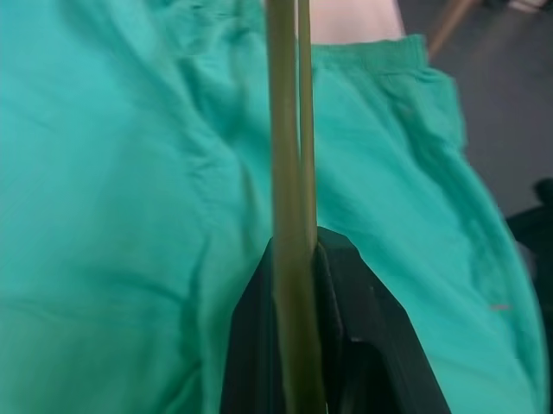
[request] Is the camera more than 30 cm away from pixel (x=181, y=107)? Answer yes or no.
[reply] no
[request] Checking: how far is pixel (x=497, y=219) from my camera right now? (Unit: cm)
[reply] approx. 19.0 cm
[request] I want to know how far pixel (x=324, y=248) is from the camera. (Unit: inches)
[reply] approx. 2.9 in
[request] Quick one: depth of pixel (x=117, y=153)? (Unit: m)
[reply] approx. 0.152 m
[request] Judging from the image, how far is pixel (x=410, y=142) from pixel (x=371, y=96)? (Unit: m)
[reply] approx. 0.041 m
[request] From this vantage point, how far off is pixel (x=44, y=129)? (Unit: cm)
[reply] approx. 15.0 cm
